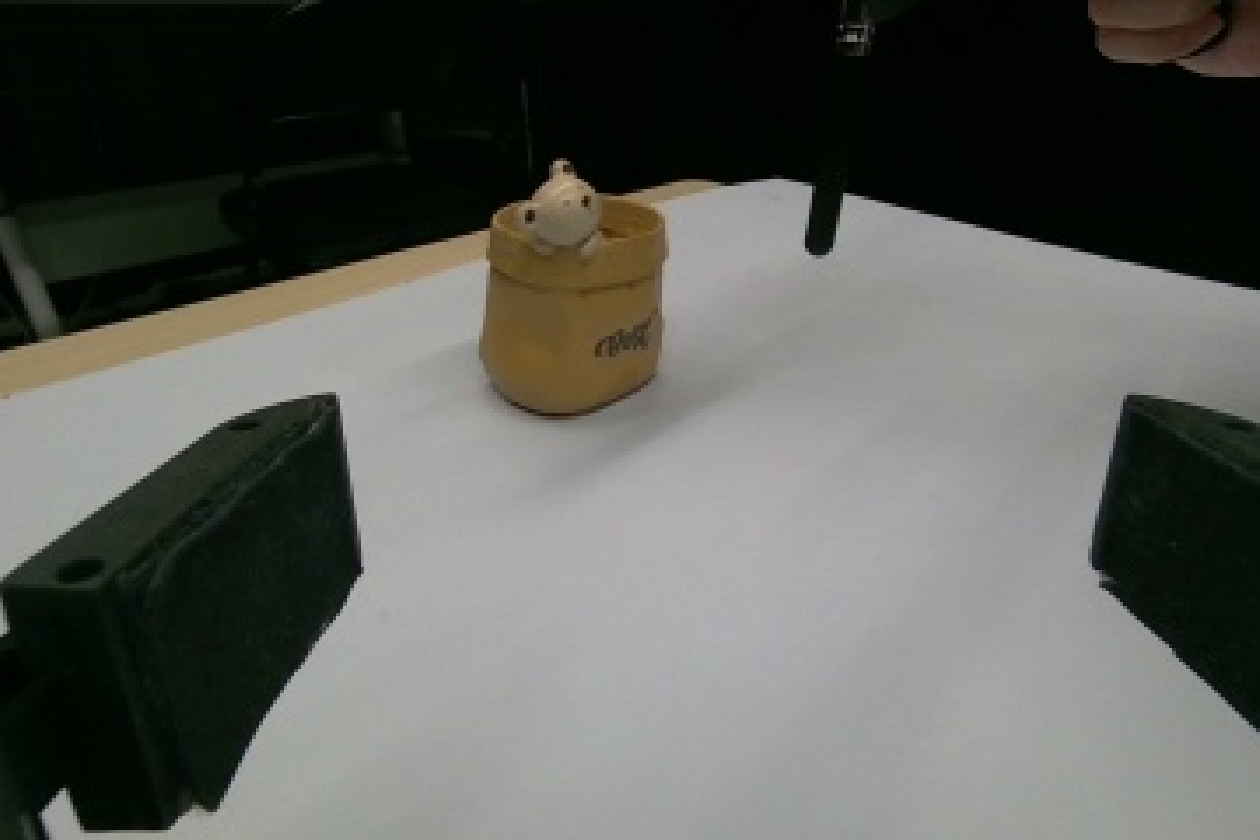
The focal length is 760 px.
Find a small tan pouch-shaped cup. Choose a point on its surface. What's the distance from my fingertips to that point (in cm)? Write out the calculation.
Where the fingertips would meet: pixel (741, 463), depth ≈ 11.2 cm
Small tan pouch-shaped cup: pixel (572, 323), depth ≈ 31.1 cm
Ahead = object depth - fingertip depth = 31.1 - 11.2 = 19.9 cm
Right of the fingertips ≈ -5.0 cm
Down from the fingertips ≈ -4.5 cm
Total distance = √(ahead² + right² + down²) = √(19.9² + (-5.0)² + (-4.5)²) = 21.0 cm
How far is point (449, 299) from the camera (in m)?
0.438
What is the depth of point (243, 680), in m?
0.069
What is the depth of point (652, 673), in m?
0.217
